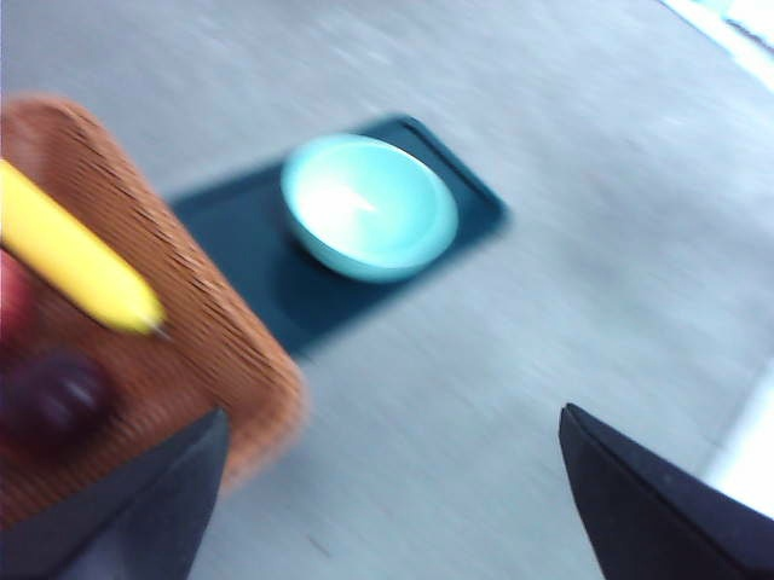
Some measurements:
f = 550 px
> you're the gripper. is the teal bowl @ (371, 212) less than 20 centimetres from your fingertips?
no
